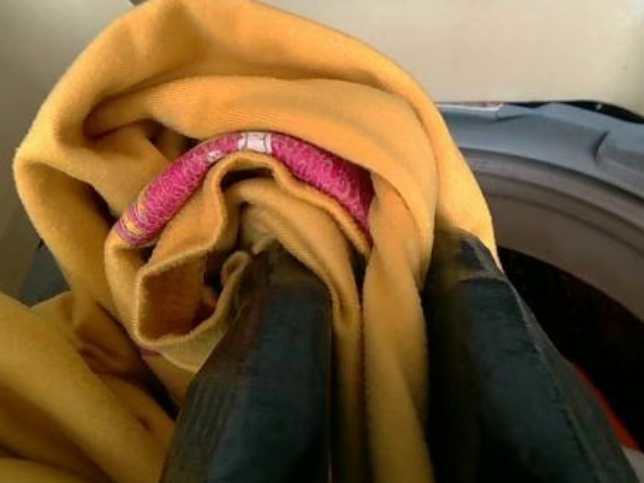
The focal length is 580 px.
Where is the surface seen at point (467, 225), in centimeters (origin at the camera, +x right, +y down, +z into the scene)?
(2.3, -0.2, 9.1)

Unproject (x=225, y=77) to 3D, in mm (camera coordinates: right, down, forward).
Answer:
(-15, -25, 87)

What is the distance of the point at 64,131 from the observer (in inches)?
3.42

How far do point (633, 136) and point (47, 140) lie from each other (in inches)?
13.69

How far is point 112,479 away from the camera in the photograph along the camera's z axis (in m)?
0.087

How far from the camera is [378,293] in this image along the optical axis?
72 millimetres

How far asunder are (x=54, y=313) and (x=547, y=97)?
11.00 inches

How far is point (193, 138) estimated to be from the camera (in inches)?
3.49

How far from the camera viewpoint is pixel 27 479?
8.2cm

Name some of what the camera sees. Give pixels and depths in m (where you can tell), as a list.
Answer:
- washer drum [603, 299]
- yellow garment [292, 115]: 0.081 m

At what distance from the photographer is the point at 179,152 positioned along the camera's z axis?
0.096m

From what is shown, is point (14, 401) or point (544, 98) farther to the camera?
point (544, 98)

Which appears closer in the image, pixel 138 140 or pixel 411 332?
pixel 411 332

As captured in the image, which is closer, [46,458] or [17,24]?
[46,458]

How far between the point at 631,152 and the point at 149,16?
33.4 centimetres

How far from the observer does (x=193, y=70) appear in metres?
0.091

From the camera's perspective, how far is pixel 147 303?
3.37 inches

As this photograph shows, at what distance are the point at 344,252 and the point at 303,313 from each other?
0.042ft
